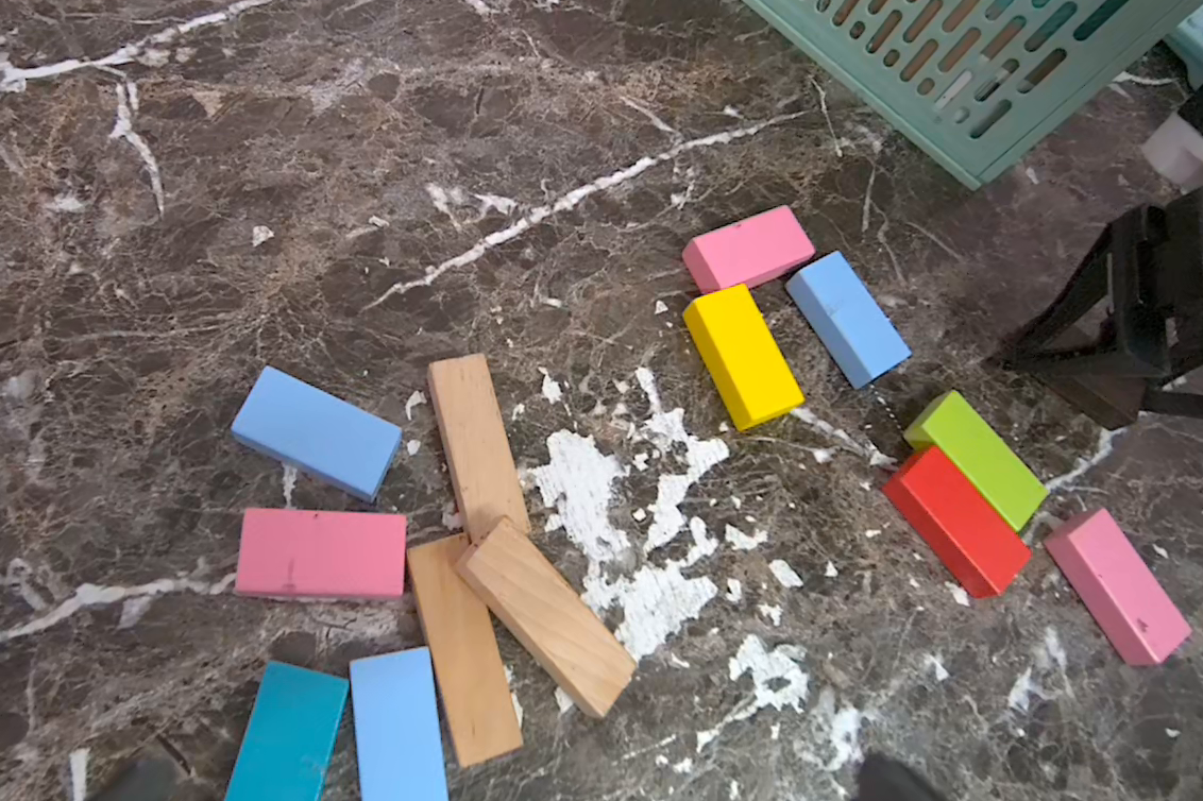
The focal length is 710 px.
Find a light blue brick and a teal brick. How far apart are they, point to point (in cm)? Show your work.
Light blue brick: at (400, 751), depth ~ 24.7 cm
Teal brick: at (278, 767), depth ~ 24.1 cm
Offset in the image plane ~ 4.0 cm
Depth offset = 24.7 - 24.1 = 0.6 cm
Total distance = sqrt(offset in the image plane**2 + depth offset**2) = sqrt(4.0**2 + 0.6**2) = 4.0 cm
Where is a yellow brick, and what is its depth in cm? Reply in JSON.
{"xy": [741, 355], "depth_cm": 32.7}
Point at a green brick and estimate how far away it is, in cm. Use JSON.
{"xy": [975, 460], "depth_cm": 33.1}
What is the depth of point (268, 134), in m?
0.343
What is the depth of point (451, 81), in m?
0.375
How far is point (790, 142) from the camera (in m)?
0.405
